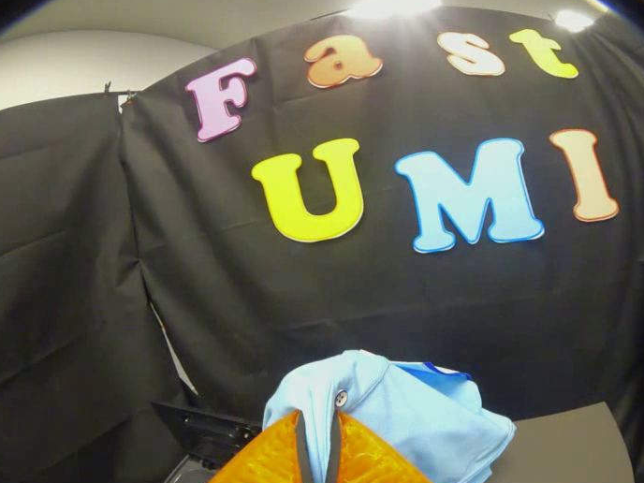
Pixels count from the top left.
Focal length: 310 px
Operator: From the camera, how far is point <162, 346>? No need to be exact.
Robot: 88 centimetres.
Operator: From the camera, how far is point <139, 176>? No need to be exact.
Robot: 92 centimetres.
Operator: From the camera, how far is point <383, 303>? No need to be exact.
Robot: 83 centimetres.
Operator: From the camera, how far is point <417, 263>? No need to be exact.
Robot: 79 centimetres.
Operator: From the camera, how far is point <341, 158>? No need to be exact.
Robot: 83 centimetres.
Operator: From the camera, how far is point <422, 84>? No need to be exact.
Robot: 72 centimetres.
